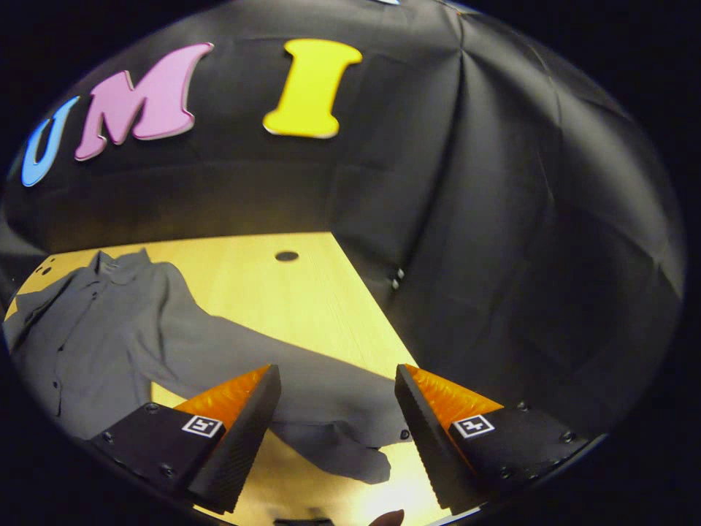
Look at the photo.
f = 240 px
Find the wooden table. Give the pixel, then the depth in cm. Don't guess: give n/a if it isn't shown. (277, 293), 37 centimeters
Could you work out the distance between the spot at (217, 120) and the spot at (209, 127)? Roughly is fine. 2 centimeters.
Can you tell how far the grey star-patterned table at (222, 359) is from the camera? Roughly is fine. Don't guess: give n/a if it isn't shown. n/a
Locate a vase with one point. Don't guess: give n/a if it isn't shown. n/a
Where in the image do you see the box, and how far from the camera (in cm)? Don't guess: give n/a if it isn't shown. n/a
